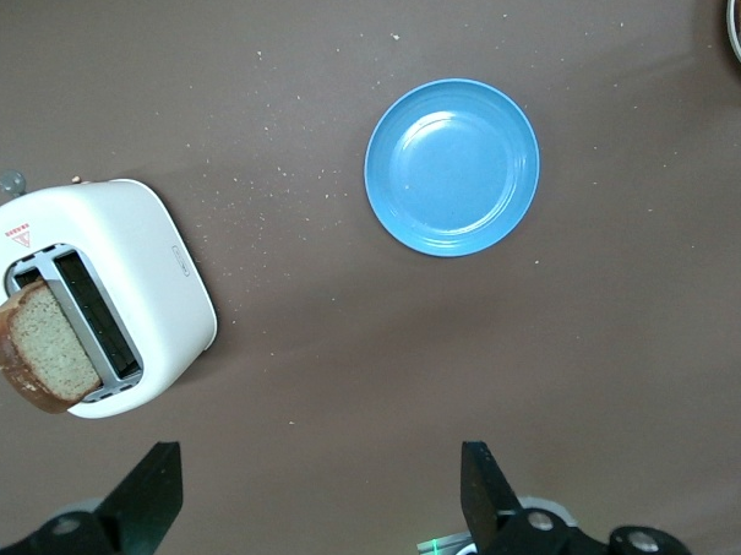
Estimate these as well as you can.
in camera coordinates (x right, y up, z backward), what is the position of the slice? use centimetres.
(-26.6, -5.7, -38.9)
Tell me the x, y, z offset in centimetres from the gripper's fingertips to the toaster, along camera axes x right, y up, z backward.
(-21.3, 8.6, -26.2)
